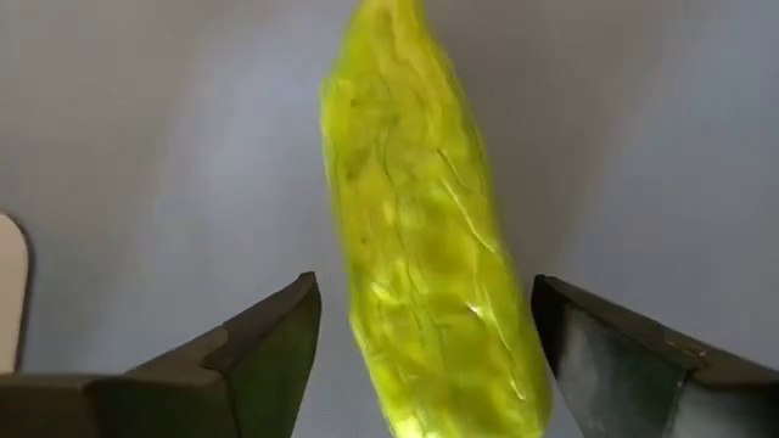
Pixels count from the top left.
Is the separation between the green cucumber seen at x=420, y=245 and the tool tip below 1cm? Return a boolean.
False
